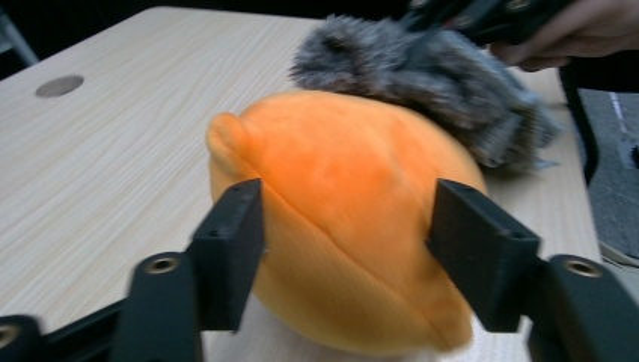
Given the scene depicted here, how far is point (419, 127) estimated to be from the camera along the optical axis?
117 mm

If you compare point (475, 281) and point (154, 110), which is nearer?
point (475, 281)

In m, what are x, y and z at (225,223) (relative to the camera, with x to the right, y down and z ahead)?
(-0.021, 0.010, 0.074)

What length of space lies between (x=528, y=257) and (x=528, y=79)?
1.064ft

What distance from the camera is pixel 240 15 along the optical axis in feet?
1.597

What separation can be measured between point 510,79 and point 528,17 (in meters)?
0.026

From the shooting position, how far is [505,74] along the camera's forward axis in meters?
0.146

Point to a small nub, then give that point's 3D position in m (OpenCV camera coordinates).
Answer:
(226,131), at (-0.029, -0.015, 0.103)

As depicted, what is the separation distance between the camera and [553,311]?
0.061m

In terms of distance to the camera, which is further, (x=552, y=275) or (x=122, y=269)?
(x=122, y=269)

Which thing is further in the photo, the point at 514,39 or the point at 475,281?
the point at 514,39

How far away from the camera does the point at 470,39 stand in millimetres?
147

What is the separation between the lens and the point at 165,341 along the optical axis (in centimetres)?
4.9

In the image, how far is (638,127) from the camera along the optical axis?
121.8cm

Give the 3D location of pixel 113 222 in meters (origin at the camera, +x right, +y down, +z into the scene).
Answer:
(-0.141, 0.029, 0.224)

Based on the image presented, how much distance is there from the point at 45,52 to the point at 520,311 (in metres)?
2.058

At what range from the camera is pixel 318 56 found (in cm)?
14.6

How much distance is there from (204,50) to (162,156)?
20.0 centimetres
